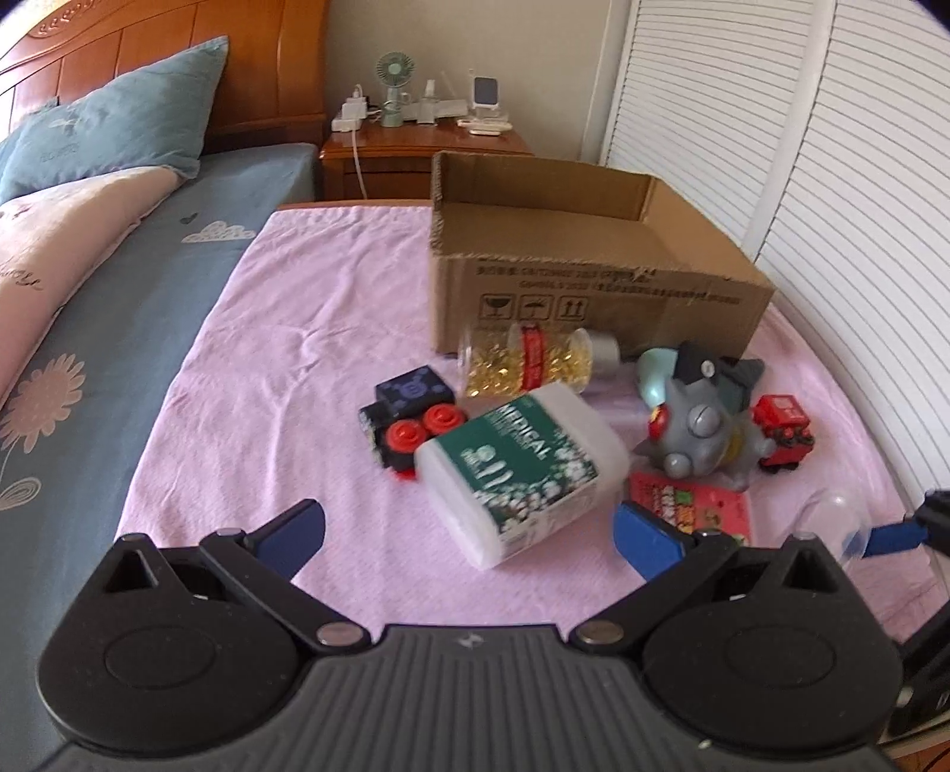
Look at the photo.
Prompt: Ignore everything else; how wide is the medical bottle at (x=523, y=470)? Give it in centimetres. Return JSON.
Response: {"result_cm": 6.4}

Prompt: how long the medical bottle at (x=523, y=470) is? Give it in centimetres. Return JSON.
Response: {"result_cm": 9.3}

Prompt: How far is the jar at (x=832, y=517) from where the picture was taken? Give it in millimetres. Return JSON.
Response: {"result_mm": 221}

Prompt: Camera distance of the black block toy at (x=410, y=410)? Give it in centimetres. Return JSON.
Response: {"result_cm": 22.4}

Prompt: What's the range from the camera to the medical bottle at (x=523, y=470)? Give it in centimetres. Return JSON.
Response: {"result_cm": 18.7}

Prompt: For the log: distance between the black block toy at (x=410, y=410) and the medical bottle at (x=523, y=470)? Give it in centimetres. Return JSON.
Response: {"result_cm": 6.9}

